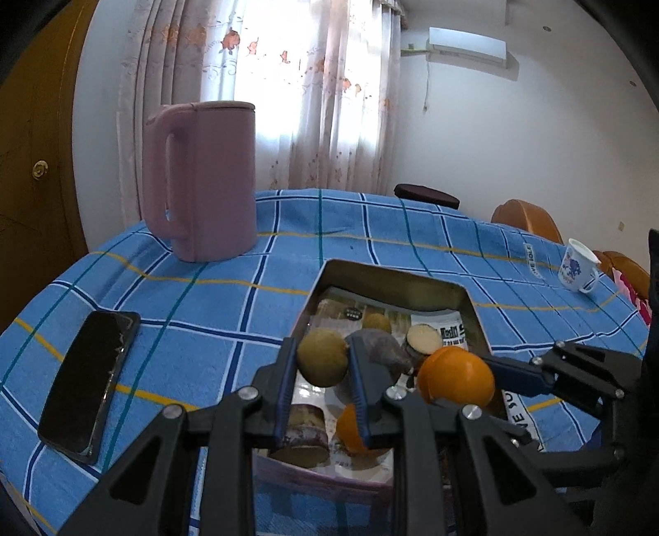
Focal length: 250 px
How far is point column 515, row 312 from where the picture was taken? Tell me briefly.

0.9 ft from the camera.

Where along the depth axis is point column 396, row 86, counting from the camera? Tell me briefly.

The depth is 5.9 ft.

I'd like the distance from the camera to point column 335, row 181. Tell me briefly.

5.5 ft or so.

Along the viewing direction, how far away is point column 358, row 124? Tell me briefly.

5.6 ft from the camera.

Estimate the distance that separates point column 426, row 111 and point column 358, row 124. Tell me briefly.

It's about 3.1 ft.

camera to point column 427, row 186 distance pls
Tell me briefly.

About 7.6 ft.

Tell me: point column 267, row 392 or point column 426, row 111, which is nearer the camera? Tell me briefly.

It's point column 267, row 392.

